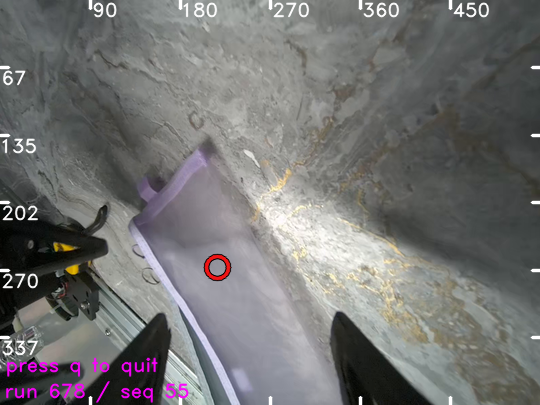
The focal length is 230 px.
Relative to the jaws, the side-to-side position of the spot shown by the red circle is 3.0 cm to the left.
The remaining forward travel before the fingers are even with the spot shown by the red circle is 8.4 cm.
